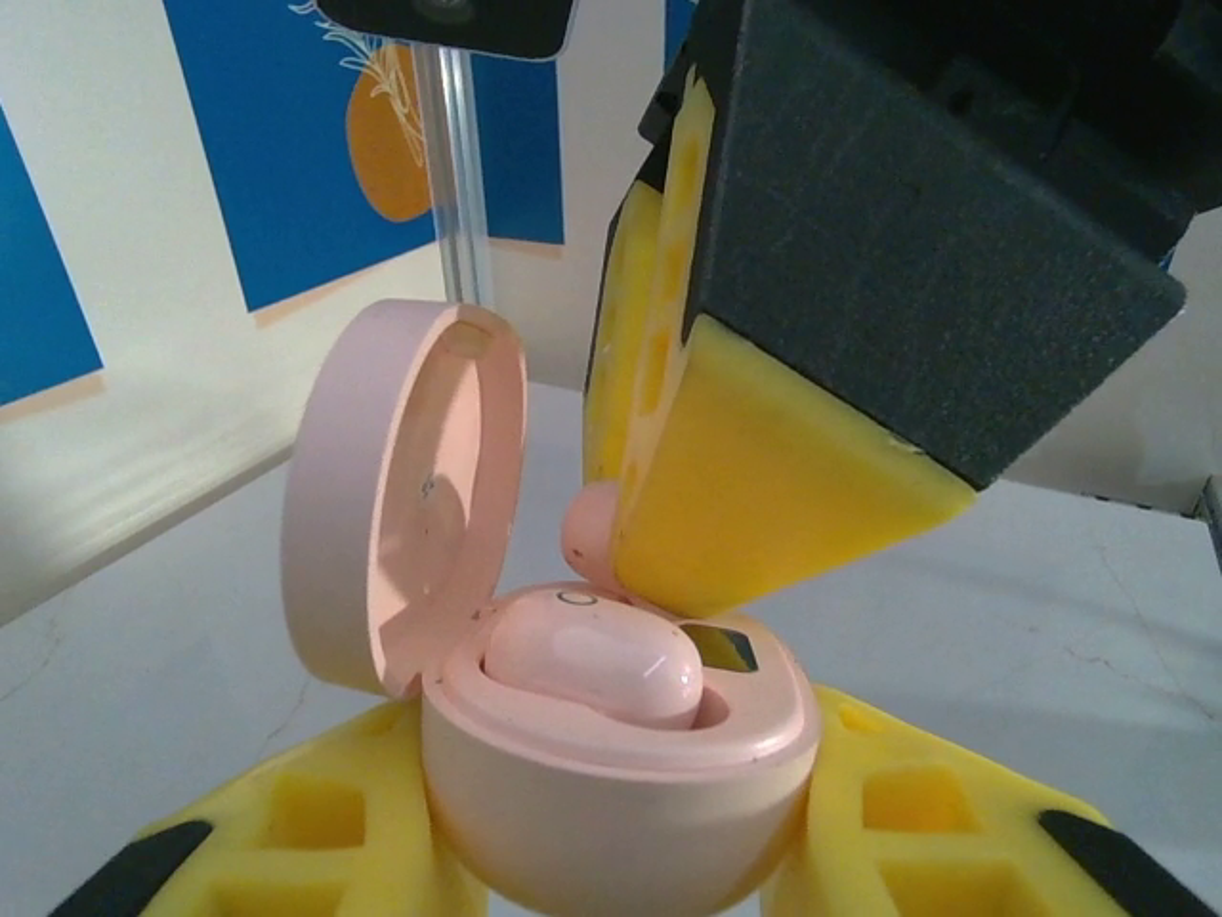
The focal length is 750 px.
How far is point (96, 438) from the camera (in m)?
0.532
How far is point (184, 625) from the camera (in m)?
0.480
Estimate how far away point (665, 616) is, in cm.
9.5
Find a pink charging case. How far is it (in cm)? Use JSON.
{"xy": [579, 810], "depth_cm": 5.8}
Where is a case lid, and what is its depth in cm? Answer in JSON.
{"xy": [405, 472], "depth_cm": 8.2}
